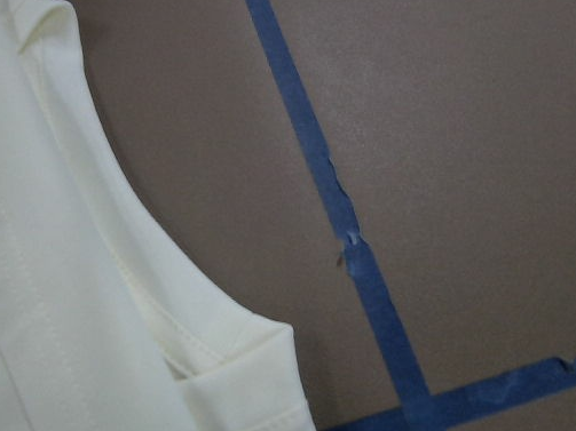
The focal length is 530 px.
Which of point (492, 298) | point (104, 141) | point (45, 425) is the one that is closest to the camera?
point (45, 425)

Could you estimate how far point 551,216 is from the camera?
191 mm

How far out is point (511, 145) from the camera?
7.95 inches

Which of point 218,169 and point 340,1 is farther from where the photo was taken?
point 340,1

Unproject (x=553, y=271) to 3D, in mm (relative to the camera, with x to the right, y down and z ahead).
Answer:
(89, 19, 183)

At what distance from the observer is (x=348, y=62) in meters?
0.218

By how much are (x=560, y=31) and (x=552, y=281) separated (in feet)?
0.362

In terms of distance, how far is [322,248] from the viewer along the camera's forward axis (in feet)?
0.613

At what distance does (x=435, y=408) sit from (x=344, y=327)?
3.6 centimetres

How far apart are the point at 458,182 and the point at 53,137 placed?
154mm

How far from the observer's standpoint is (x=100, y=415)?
0.158 metres

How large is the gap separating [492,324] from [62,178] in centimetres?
15.7

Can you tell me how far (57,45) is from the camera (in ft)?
0.720

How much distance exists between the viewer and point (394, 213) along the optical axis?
192 mm

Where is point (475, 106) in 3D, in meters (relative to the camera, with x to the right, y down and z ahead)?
(0.073, -0.043, 0.209)

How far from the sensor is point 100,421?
0.515 feet

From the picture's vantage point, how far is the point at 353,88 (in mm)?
213

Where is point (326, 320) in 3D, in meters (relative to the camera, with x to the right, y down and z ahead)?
(0.013, 0.035, 0.177)

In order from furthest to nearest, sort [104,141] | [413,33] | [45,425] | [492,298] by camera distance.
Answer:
[413,33] > [104,141] > [492,298] > [45,425]

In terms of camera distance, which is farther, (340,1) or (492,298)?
(340,1)

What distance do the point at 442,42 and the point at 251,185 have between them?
0.335 ft

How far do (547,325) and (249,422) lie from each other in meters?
0.100

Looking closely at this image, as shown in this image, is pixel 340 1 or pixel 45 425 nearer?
pixel 45 425
